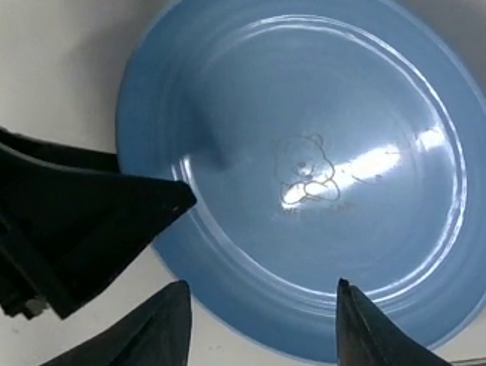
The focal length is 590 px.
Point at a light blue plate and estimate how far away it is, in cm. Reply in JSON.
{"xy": [334, 139], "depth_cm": 28.0}
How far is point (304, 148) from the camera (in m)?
0.290
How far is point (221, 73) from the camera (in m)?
0.292
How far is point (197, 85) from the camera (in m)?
0.299
